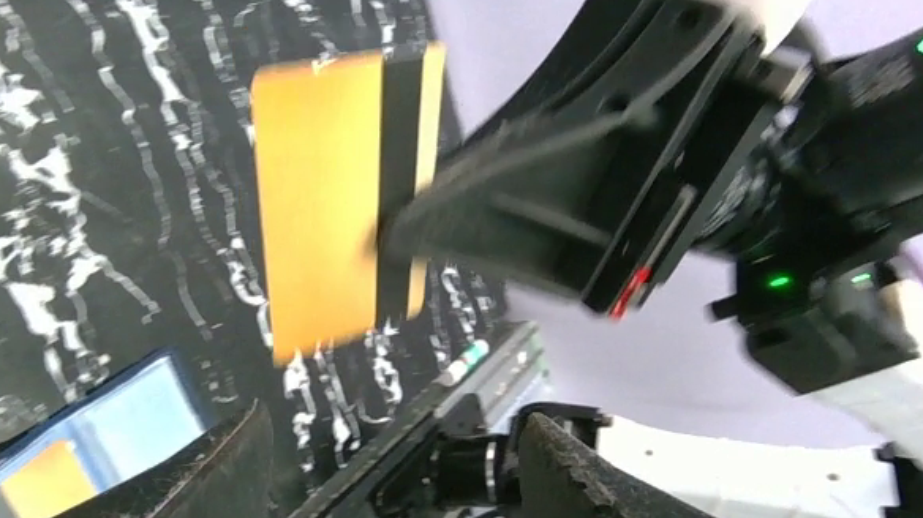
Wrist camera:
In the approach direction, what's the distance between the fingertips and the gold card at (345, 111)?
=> approximately 7.2 centimeters
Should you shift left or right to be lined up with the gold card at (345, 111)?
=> left
